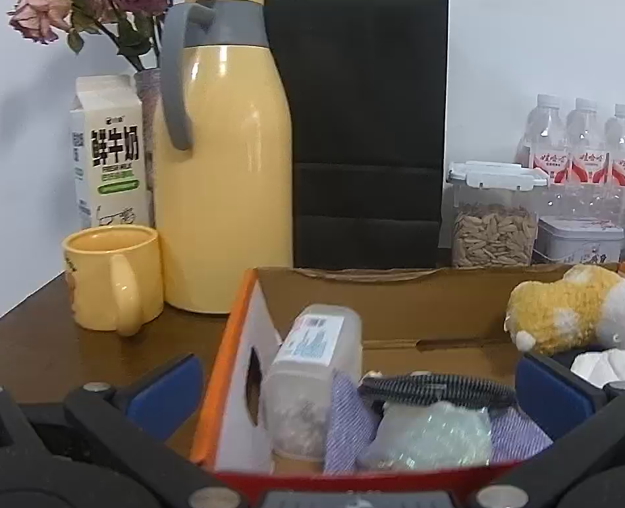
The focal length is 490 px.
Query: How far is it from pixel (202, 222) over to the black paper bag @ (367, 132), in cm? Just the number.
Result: 22.3
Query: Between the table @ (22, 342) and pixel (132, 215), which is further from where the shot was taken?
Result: pixel (132, 215)
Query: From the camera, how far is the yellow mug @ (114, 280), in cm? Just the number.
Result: 37.5
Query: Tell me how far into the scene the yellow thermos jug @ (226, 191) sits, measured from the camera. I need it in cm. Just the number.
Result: 43.1
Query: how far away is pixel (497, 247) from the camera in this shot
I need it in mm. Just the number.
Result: 543
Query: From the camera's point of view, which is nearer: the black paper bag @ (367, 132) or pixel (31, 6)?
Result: pixel (31, 6)
